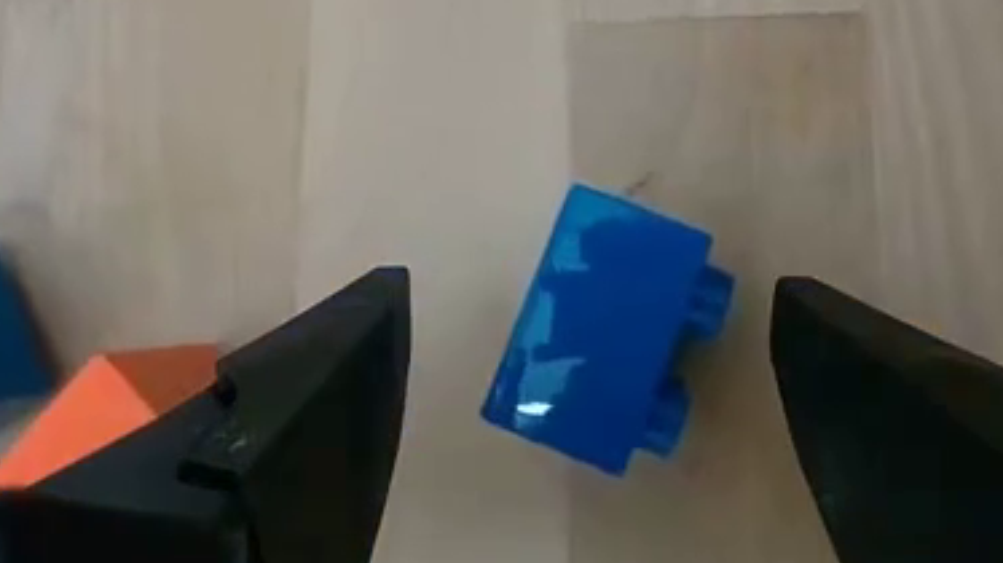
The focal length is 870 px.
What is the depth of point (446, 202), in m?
0.14
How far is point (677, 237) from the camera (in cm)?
10.6
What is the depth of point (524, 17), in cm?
14.7
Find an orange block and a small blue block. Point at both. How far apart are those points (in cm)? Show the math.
Orange block: at (119, 406), depth ≈ 11.4 cm
Small blue block: at (596, 333), depth ≈ 10.5 cm
Difference in the image plane ≈ 6.3 cm
Depth difference = 11.4 - 10.5 = 0.9 cm
Total distance = √(difference in the image plane² + depth difference²) = √(6.3² + 0.9²) = 6.4 cm
